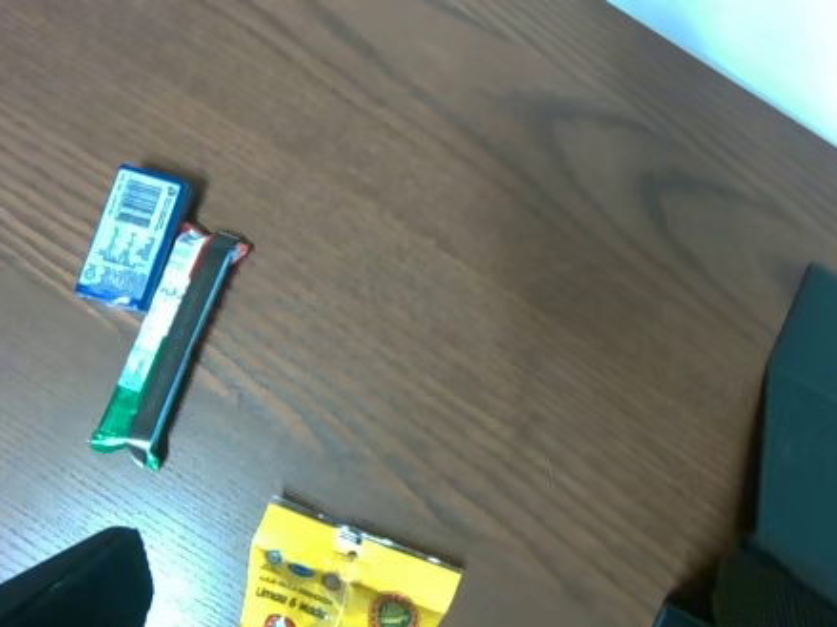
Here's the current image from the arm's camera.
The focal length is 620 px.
With y measured upward from the image's bottom edge, which of the yellow packet near (x=349, y=597) or the blue packet near (x=149, y=197) comes first when sorting by y ascending? the yellow packet
Which direction, left or right, is a sideways-moving arm going if it passes over the yellow packet near (x=349, y=597) before the blue packet near (x=149, y=197)? left
In a mirrored, selfie-style preview of this shot, which way from the blue packet near (x=149, y=197) is the yellow packet near (x=349, y=597): left or right? left
